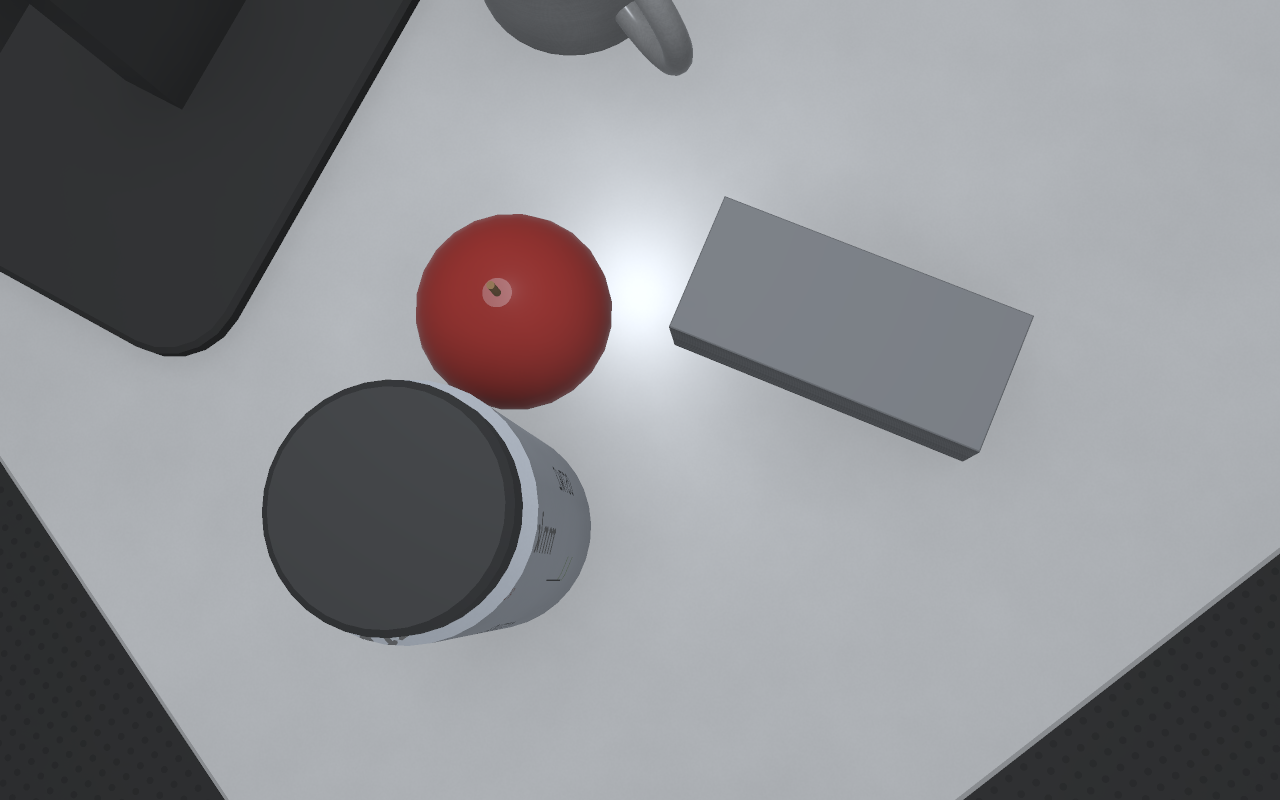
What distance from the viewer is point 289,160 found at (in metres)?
0.462

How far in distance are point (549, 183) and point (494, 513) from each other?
18.5 cm

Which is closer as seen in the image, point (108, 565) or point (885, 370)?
point (885, 370)

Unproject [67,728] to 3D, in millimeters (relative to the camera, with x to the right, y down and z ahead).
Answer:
(-546, 313, 1234)

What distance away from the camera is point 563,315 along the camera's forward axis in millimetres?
401

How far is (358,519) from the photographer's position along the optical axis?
31.2 cm

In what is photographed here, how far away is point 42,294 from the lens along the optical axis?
1.524ft

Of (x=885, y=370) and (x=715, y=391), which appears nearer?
(x=885, y=370)

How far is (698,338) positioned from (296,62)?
182 millimetres

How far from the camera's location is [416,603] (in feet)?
1.012

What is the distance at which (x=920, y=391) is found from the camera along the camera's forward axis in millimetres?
408

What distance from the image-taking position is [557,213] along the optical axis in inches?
18.15

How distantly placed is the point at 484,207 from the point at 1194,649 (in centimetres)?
93.4

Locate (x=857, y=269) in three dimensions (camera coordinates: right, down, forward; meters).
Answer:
(0.070, -0.042, 0.415)

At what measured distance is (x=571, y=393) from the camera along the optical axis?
452mm

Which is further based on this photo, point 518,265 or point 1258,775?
point 1258,775

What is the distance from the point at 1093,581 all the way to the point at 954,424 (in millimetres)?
77

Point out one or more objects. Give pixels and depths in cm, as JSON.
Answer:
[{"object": "block", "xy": [849, 329], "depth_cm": 41.3}]
